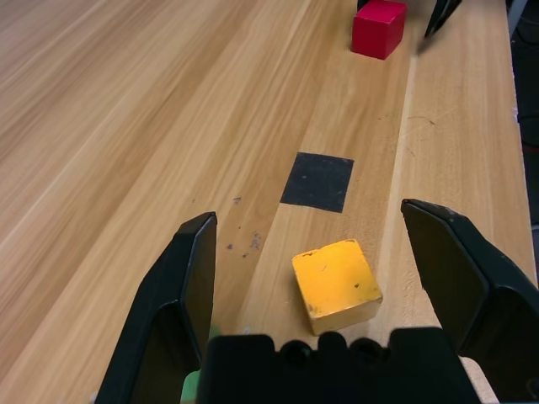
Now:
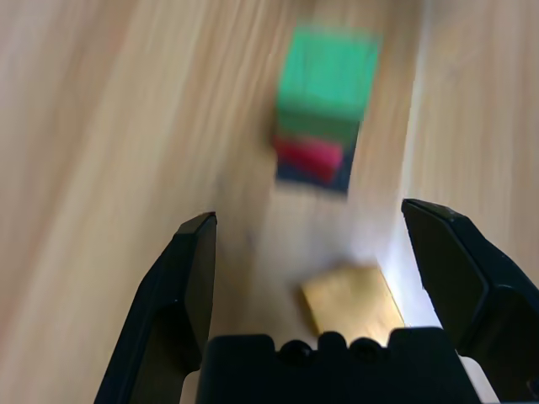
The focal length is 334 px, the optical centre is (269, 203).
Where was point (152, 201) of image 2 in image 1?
[179, 214]
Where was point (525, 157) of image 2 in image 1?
[504, 183]
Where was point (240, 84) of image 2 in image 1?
[260, 134]
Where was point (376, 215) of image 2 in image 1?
[369, 229]
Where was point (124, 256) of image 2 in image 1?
[149, 255]
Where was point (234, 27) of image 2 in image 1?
[259, 98]
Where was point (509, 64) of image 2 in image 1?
[481, 116]
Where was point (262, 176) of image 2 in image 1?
[271, 197]
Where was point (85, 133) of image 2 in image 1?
[139, 166]
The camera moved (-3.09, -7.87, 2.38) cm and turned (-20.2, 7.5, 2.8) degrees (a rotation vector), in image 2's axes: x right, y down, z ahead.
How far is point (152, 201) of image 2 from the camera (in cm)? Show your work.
Match in image 1: (179, 214)
Lens distortion: small
Without the rotation = (179, 214) rotated by (20.2, -7.5, -2.8) degrees = (121, 96)
Shift in y = 96 − 201 = -105 px
Pixels from centre = 96 − 203 = -107 px
Depth = (focal length × move down − pixels from centre × move ahead) / shift = (334 × (-7.87) − (-107) × 2.38) / (-105) = (-2628.58 − (-254.66)) / (-105) = -2373.92 / (-105) = 22.6 cm
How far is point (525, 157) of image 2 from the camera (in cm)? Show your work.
Match in image 1: (504, 183)
Lens distortion: small
Without the rotation = (504, 183) rotated by (20.2, -7.5, -2.8) degrees = (457, 53)
Shift in y = 53 − 157 = -104 px
Pixels from centre = 53 − 203 = -150 px
Depth = (focal length × move down − pixels from centre × move ahead) / shift = (334 × (-7.87) − (-150) × 2.38) / (-104) = (-2628.58 − (-357)) / (-104) = -2271.58 / (-104) = 21.8 cm
